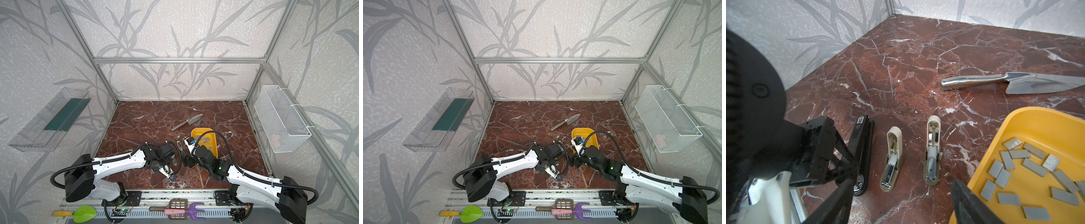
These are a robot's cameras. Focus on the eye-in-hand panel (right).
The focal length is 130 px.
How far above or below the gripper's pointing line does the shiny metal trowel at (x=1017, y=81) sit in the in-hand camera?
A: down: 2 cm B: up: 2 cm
B
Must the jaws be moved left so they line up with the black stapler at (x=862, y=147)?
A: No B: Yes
B
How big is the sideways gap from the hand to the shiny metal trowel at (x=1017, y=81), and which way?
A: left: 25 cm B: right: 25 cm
B
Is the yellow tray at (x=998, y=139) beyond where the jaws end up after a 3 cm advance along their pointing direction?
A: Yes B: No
A
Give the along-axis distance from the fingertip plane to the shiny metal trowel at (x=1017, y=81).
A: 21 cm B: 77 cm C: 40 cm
A
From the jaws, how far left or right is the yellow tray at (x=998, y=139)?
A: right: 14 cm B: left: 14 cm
A
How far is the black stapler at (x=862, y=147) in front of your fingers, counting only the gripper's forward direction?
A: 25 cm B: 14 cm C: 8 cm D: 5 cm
B
